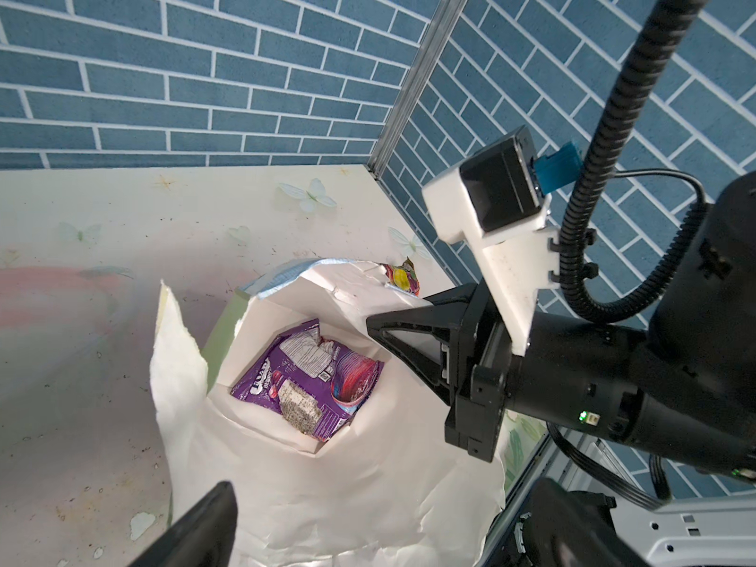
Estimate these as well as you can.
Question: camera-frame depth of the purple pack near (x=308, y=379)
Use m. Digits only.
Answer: 0.355

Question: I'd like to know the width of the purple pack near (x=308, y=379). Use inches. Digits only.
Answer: 4.8

